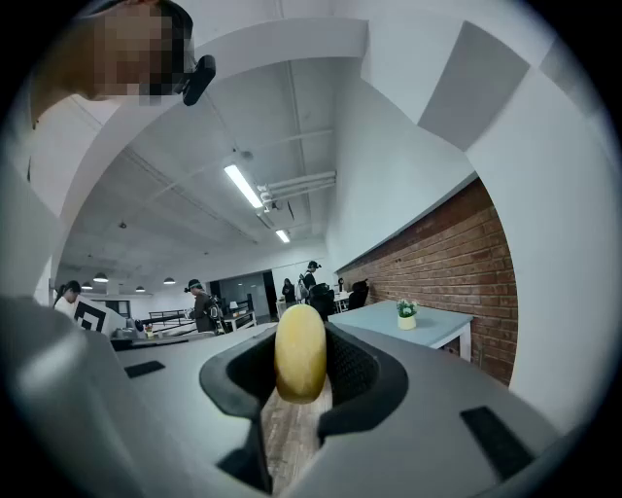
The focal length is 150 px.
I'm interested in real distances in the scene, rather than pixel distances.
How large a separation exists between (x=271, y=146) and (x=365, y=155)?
4.882 ft

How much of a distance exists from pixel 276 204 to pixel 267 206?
0.220 meters

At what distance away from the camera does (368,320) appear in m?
1.161

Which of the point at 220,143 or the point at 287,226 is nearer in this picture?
the point at 220,143

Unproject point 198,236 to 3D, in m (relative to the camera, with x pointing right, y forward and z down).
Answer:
(-3.792, 4.358, -0.467)

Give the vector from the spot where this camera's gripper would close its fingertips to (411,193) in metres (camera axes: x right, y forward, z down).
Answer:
(0.648, 0.669, -0.412)

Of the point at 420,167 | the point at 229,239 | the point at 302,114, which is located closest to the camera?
the point at 420,167

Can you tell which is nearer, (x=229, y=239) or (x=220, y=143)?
(x=220, y=143)

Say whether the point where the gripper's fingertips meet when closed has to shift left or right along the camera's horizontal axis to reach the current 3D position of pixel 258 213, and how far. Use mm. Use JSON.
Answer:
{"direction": "left", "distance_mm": 1079}

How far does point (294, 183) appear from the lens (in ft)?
7.526

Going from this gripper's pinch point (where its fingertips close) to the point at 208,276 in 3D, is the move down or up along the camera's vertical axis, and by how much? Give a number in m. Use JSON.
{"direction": "down", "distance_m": 1.025}

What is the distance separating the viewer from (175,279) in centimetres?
506.1

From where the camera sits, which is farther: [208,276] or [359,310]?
[208,276]

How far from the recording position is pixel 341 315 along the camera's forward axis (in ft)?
5.154

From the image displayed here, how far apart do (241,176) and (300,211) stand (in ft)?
7.259

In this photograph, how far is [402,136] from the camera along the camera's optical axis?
668 millimetres

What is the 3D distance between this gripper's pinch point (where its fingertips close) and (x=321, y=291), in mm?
2001

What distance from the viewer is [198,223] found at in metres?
3.608

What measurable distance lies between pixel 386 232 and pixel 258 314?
559.8 centimetres

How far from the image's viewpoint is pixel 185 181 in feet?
6.893

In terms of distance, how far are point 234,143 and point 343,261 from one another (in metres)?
3.044

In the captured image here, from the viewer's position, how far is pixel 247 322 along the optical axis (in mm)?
4731

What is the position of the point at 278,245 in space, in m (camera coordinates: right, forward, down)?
(-1.192, 5.645, -0.186)

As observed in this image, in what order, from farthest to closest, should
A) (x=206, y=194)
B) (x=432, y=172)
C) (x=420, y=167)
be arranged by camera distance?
(x=206, y=194)
(x=420, y=167)
(x=432, y=172)

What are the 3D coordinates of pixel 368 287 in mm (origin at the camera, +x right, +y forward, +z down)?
(1012, 2343, 627)

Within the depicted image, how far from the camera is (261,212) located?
2954 millimetres

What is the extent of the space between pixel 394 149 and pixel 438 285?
3.255 feet
